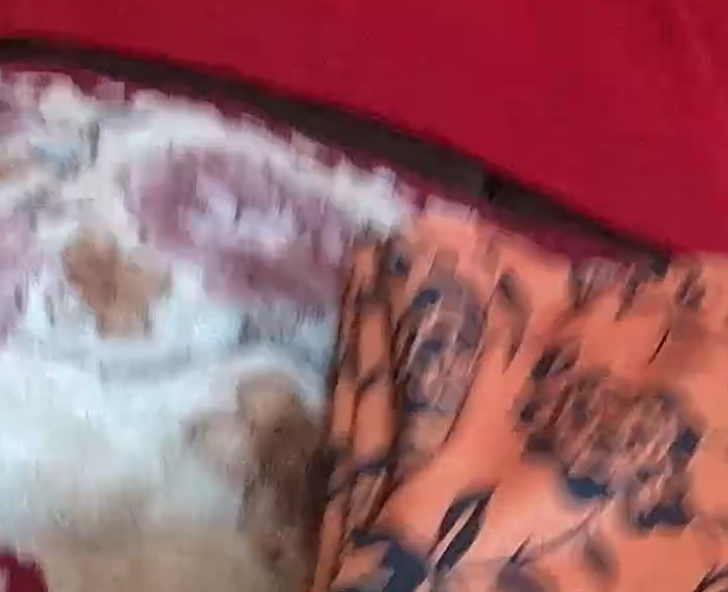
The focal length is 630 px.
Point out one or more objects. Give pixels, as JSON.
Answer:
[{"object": "folded orange floral garment", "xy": [576, 533]}]

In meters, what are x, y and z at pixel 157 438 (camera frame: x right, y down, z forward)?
(-0.062, 0.042, 0.177)

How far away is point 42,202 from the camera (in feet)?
0.832

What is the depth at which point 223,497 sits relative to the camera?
172 millimetres

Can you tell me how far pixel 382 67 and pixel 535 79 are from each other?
5.06 inches

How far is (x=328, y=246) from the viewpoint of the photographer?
1.028 feet

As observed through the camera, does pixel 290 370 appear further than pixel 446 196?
No

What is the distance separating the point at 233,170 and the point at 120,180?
0.067 m

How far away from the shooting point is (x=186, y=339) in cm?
21.7

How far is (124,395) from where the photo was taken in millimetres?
185

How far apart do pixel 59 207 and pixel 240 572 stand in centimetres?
18.2

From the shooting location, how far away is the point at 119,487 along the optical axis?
159mm

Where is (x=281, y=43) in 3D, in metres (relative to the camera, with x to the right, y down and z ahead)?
(-0.064, -0.222, 0.511)

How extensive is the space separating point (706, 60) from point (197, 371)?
1.766ft

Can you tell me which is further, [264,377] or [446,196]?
[446,196]

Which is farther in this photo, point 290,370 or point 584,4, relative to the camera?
point 584,4

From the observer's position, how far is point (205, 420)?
0.629ft

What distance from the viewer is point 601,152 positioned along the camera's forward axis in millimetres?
508
